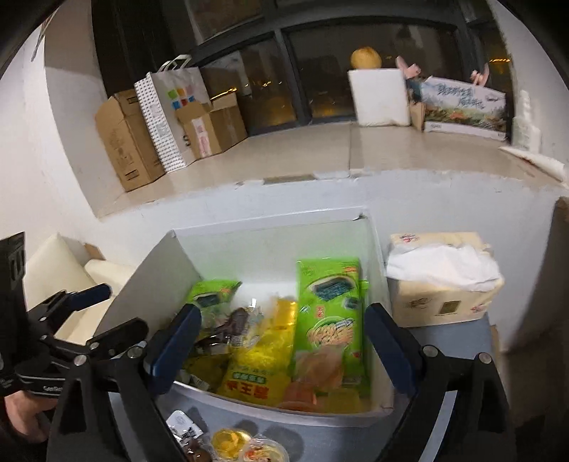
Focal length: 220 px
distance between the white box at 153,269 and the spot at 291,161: 0.309 m
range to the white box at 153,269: 0.273 m
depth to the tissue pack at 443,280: 0.164 m
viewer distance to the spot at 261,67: 0.649 m
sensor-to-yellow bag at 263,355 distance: 0.224 m
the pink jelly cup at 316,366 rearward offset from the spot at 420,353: 0.120 m
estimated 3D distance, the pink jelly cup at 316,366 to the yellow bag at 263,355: 0.067 m
